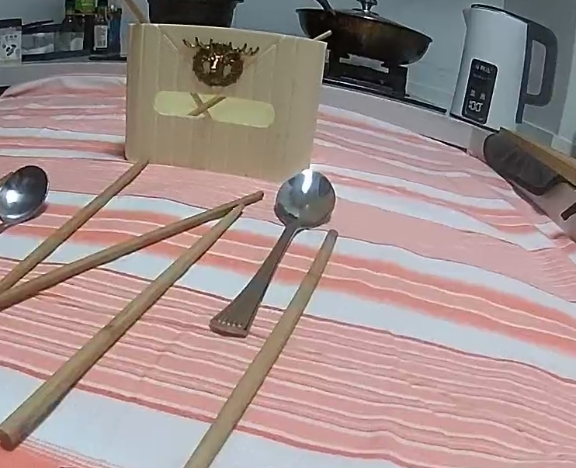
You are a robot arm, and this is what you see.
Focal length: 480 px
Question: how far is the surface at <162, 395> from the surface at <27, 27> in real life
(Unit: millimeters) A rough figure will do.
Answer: ~1114 millimetres

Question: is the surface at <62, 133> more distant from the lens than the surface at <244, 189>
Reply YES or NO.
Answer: YES

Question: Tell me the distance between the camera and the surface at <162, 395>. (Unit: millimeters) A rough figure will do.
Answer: ~147 millimetres

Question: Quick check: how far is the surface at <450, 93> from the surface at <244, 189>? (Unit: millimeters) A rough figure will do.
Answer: ~1222 millimetres

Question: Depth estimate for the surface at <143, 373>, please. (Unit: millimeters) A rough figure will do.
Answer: ~156 millimetres

